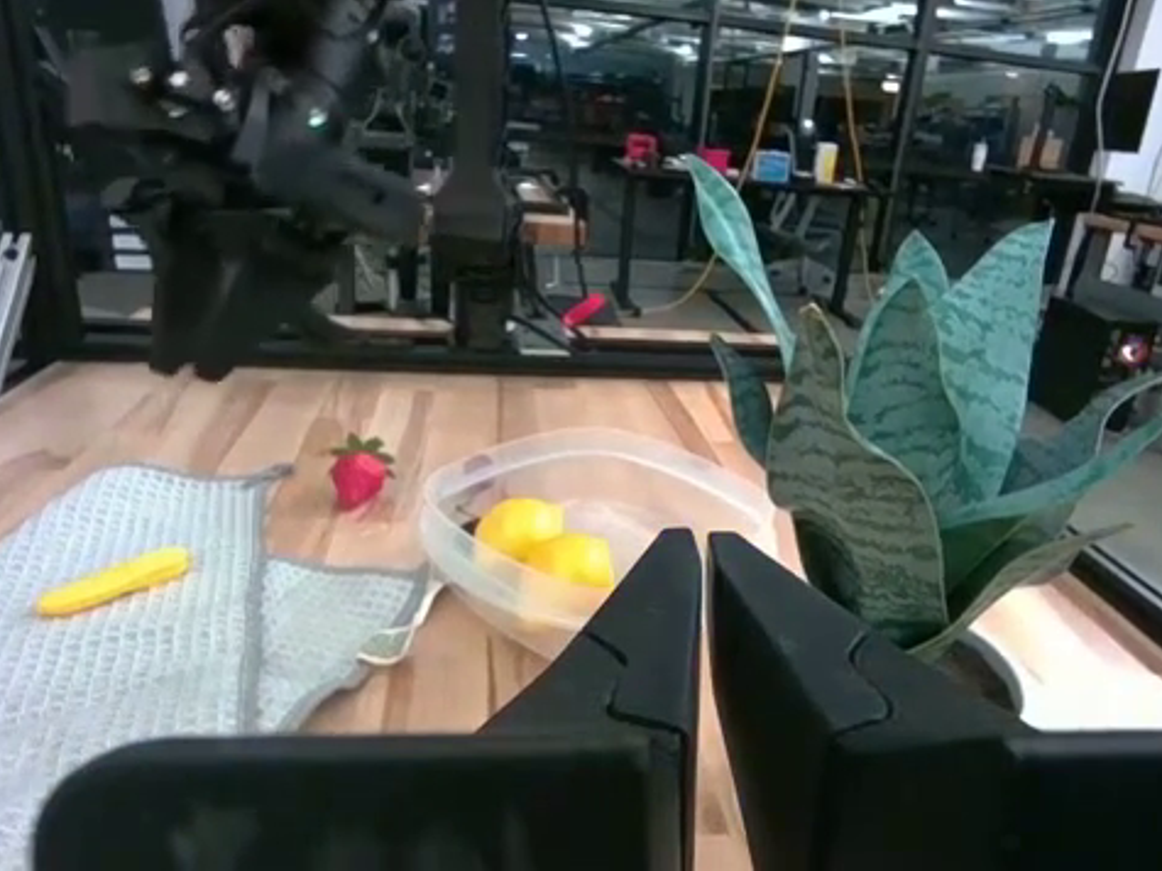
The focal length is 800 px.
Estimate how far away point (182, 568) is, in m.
0.401
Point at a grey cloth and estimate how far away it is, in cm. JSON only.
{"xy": [8, 691], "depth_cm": 31.5}
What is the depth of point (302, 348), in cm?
72.1
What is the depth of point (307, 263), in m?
0.372
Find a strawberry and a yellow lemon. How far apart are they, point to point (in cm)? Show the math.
Strawberry: at (363, 466), depth ≈ 49.0 cm
Yellow lemon: at (519, 524), depth ≈ 40.5 cm
Difference in the image plane ≈ 11.3 cm
Depth difference = 49.0 − 40.5 = 8.5 cm
Total distance = √(difference in the image plane² + depth difference²) = √(11.3² + 8.5²) = 14.1 cm
